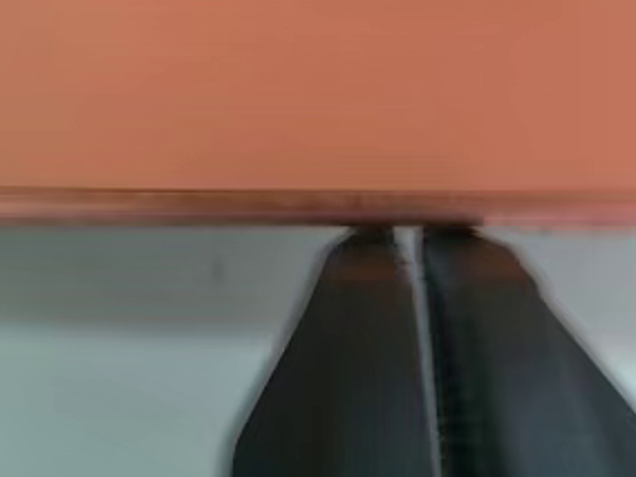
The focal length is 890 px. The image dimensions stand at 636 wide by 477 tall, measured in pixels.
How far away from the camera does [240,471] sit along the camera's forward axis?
65mm

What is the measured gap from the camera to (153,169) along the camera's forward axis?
0.084m

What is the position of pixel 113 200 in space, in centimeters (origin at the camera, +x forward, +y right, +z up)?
(8.4, -1.9, 0.4)

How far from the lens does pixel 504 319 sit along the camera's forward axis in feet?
0.239

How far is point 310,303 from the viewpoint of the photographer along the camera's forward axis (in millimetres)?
74

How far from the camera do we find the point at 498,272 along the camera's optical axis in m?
0.077

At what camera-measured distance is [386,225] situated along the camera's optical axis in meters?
0.090

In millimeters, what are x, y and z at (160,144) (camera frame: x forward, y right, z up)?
(84, -15, 9)

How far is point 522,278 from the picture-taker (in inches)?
3.02

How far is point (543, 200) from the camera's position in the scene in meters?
0.094

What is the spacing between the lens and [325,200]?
0.287 ft
